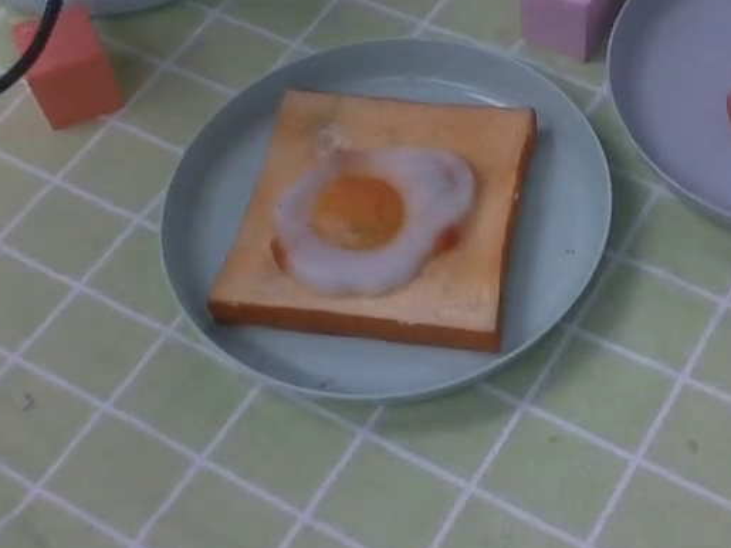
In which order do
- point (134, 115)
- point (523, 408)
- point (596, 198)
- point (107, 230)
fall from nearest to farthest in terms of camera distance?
point (523, 408), point (596, 198), point (107, 230), point (134, 115)

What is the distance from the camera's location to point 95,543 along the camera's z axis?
19.00 inches

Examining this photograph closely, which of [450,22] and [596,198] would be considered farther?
[450,22]

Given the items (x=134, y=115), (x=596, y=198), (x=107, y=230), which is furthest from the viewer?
(x=134, y=115)

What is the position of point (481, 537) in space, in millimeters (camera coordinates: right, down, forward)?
(42, 95, 460)

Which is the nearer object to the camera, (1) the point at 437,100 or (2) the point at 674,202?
(2) the point at 674,202

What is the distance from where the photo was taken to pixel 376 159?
543 millimetres

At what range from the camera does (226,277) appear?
52.1cm

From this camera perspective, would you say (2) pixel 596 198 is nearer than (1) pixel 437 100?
Yes

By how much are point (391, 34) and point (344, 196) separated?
123 millimetres

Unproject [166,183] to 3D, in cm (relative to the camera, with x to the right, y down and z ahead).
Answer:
(-8.8, -4.0, 58.1)

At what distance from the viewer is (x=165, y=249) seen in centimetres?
53.0

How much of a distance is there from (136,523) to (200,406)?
52 mm

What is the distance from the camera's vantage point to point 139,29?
64.2 centimetres

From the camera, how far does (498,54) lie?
570 millimetres

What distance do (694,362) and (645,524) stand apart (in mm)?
71

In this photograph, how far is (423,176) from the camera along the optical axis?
53.2 cm

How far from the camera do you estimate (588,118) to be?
1.862ft

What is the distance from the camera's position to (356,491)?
18.82 inches

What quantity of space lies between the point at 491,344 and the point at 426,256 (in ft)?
0.15

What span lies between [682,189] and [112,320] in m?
0.24

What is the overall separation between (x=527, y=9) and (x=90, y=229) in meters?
0.22

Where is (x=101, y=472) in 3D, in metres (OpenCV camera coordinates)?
(-0.100, 0.076, 0.500)
